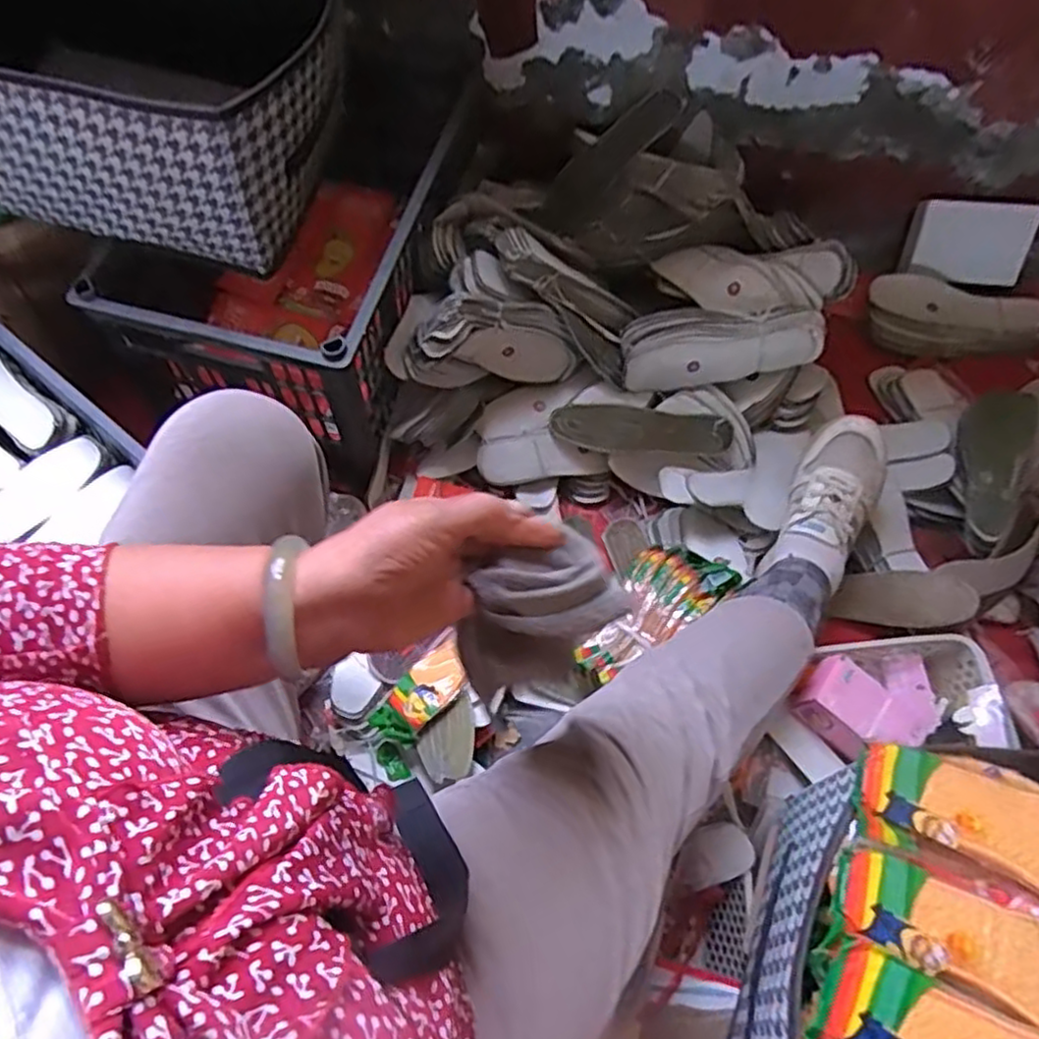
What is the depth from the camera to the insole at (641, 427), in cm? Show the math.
Opposite edges: (550, 425), (732, 434)
Actual size parallel to the image plane ~ 23.6 cm
Size in pixels = sqrt((732 - 550)**2 + (434 - 425)**2) = 182 px
Focal length ~ 700 px
Distance = focal length * actual size / size in pixels = 700 * 23.6 / 182 = 90.8 cm
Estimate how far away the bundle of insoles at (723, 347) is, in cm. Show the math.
Opposite edges: (622, 356), (826, 335)
Actual size parallel to the image plane ~ 26.1 cm
Size in pixels = sqrt((826 - 622)**2 + (356 - 335)**2) = 205 px
Distance = focal length * actual size / size in pixels = 700 * 26.1 / 205 = 89.1 cm
